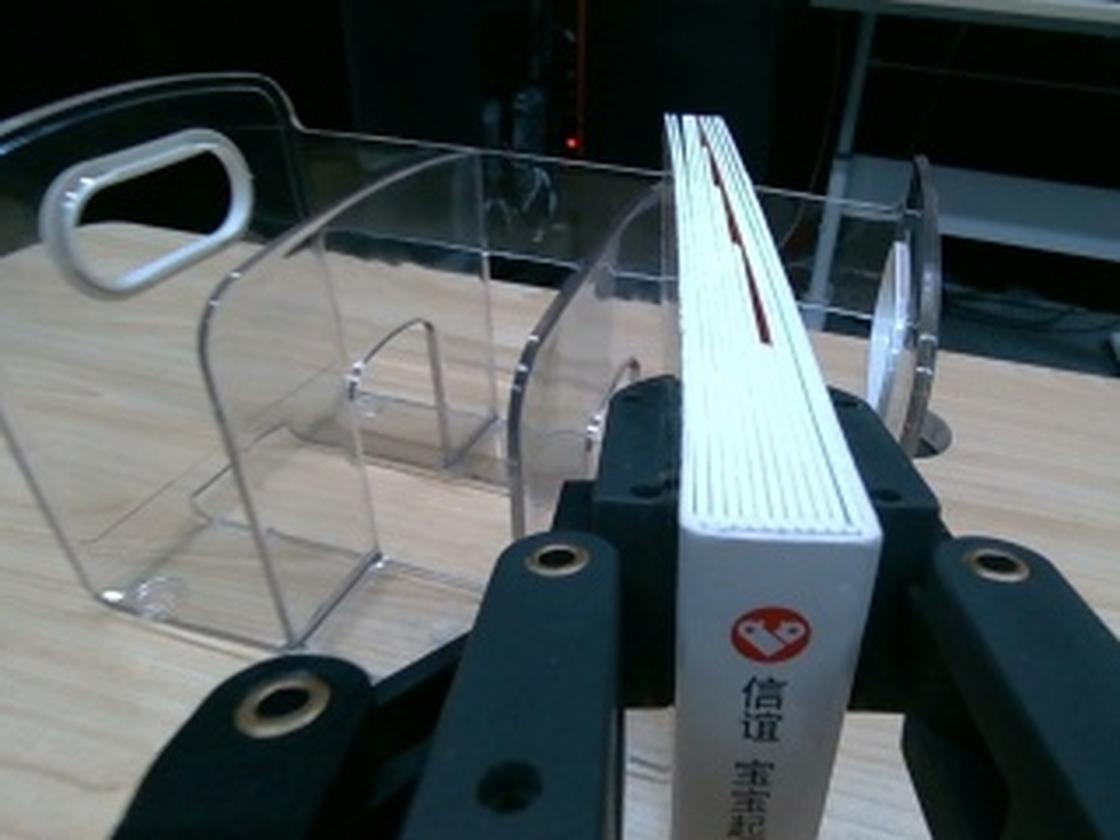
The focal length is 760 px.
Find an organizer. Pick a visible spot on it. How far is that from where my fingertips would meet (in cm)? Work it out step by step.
Where the fingertips would meet: at (731, 464), depth ≈ 11.2 cm
Organizer: at (302, 327), depth ≈ 21.1 cm
Forward = object depth - fingertip depth = 21.1 - 11.2 = 9.9 cm
Right of the fingertips ≈ -11.1 cm
Down from the fingertips ≈ -3.2 cm
Straight-line distance = √(forward² + right² + down²) = √(9.9² + (-11.1)² + (-3.2)²) = 15.2 cm
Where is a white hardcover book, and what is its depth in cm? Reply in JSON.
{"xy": [778, 523], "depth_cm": 6.9}
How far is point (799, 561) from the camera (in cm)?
7.0
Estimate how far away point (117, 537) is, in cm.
25.6
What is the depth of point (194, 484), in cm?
28.4
